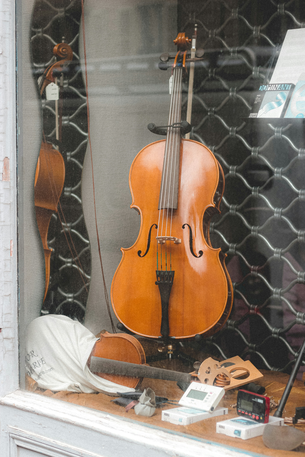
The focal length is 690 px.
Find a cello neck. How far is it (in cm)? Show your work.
Position in the image: (171, 148)
Endpoints: (167, 207), (178, 67)
Size in the image = sqrt((178 - 167)**2 + (207 - 67)**2) = 140 px
Actual size ~ 55.0 cm
Distance from the camera = focal length * actual size / size in the image = 690 * 55.0 / 140 = 271.1 cm
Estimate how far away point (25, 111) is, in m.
2.785
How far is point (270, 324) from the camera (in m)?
2.840
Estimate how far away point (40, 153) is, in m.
2.817
